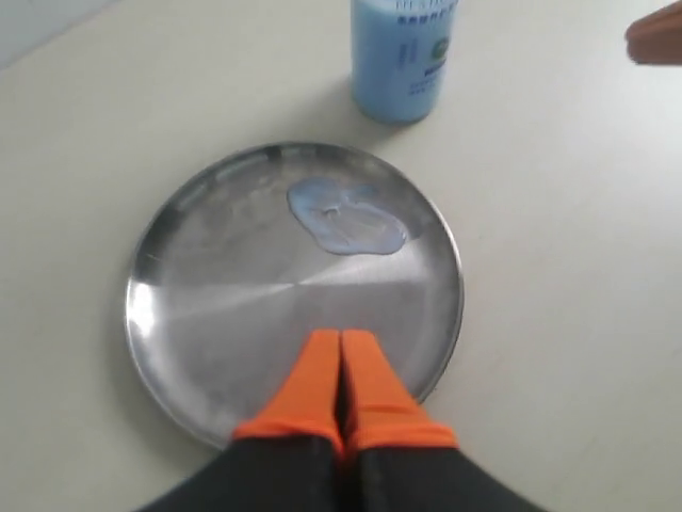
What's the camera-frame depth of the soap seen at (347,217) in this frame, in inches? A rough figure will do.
18 inches

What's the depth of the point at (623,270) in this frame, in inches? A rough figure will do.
17 inches

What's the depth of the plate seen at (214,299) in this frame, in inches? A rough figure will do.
16 inches

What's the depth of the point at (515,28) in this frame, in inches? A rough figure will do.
21 inches

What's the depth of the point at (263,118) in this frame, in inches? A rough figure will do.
20 inches

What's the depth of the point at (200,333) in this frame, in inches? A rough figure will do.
16 inches

